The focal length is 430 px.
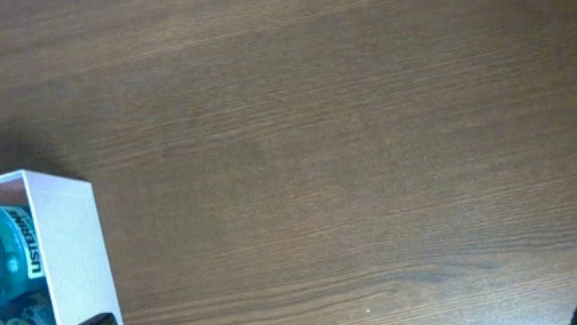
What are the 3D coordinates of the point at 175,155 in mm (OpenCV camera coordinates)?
(-106, -6, 427)

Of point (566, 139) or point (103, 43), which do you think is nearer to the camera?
point (566, 139)

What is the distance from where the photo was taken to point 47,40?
458mm

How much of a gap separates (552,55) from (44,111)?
50.2 centimetres

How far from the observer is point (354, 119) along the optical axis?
1.365 feet

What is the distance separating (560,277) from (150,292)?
14.98 inches

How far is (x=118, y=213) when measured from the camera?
423mm

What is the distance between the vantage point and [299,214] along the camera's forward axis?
1.333ft

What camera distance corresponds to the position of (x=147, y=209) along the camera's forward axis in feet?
1.381

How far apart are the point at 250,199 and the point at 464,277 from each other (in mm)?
212

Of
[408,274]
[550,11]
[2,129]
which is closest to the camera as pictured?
[408,274]

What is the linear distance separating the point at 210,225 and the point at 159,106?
0.126 m

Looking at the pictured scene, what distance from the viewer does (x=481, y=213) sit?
0.391 meters

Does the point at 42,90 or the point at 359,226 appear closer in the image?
the point at 359,226

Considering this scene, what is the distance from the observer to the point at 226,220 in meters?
0.412

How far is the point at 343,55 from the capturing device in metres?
0.427

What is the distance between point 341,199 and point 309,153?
54mm

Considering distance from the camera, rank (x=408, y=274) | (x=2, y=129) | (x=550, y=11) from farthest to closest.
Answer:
(x=2, y=129) → (x=550, y=11) → (x=408, y=274)

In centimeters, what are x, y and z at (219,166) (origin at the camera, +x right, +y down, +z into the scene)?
(-6.4, 0.4, 42.1)

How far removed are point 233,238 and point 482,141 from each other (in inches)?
10.03

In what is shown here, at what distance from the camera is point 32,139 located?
17.42 inches

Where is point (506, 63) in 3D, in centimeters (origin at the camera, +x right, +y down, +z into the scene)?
(21.6, -9.8, 41.1)

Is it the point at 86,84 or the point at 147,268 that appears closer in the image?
the point at 147,268
